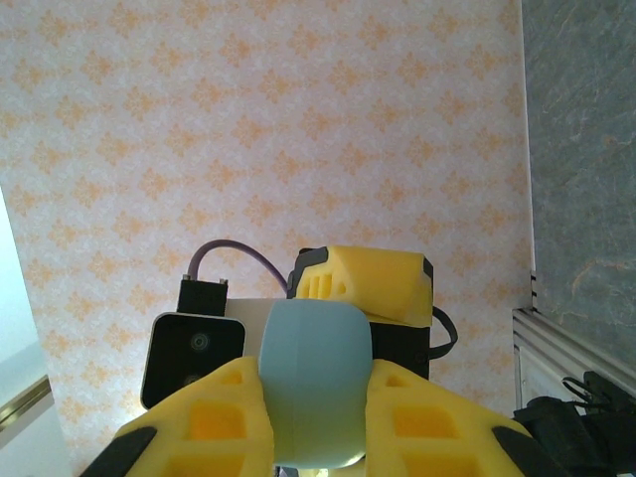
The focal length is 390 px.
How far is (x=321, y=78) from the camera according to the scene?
690 mm

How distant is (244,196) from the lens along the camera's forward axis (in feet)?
2.36

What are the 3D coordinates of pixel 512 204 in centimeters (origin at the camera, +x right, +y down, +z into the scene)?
(35.7, -5.8, 72.6)

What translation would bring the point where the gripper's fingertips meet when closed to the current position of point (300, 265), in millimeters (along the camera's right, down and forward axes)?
(-9, -22, 72)

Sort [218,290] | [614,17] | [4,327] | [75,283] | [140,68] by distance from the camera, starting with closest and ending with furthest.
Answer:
1. [218,290]
2. [614,17]
3. [140,68]
4. [75,283]
5. [4,327]

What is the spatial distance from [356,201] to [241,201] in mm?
212

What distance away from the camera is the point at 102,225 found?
72.9 centimetres

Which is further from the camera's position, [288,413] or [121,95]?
[121,95]

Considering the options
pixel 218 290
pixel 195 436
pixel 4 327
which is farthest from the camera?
pixel 4 327

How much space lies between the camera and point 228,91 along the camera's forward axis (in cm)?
69.2

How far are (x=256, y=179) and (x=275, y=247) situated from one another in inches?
5.19

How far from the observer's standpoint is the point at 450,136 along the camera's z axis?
0.71 meters

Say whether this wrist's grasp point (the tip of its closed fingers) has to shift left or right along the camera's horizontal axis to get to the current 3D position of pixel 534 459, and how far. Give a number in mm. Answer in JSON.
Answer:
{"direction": "right", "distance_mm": 30}

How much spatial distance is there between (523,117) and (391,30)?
0.29m

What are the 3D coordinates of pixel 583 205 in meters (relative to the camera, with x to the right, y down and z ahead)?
(0.348, -0.040, 0.512)

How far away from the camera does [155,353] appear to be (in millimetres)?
165

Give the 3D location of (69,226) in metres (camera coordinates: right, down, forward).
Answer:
(-0.480, -0.017, 0.730)

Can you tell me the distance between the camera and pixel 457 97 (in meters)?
0.70

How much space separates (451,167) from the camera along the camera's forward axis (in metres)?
0.71

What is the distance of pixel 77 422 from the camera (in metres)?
0.79

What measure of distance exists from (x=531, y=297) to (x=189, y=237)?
668 millimetres

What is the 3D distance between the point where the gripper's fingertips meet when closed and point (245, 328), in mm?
106

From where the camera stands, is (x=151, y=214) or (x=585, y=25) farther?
(x=151, y=214)

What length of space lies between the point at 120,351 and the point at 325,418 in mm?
816

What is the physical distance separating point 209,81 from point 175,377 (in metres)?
0.64

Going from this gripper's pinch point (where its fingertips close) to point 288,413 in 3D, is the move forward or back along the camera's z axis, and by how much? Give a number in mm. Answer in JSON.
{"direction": "back", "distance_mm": 21}

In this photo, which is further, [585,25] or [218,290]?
[585,25]
